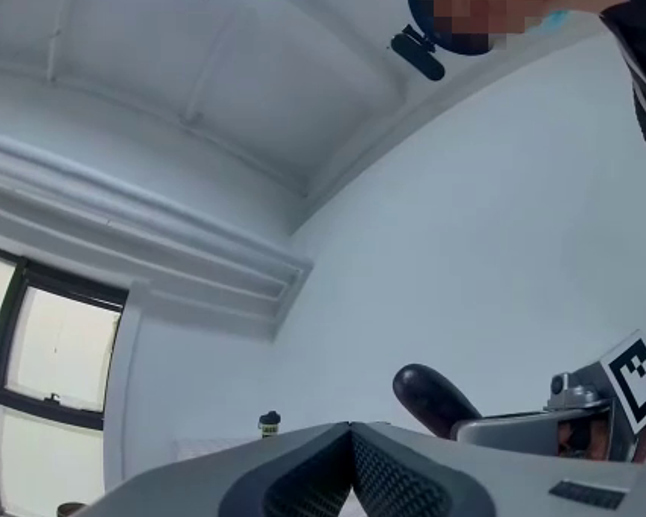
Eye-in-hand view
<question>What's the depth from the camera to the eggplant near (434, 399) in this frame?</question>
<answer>It's 14.4 centimeters away.</answer>
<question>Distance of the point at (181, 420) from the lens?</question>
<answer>About 108.5 centimeters from the camera.</answer>
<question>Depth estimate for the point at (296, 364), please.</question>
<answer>131.5 centimeters from the camera.</answer>
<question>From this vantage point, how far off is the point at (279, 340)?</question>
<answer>Close to 159.4 centimeters.</answer>
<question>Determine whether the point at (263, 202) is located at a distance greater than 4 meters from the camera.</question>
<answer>No</answer>
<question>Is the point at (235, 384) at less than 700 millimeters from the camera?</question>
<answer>No</answer>
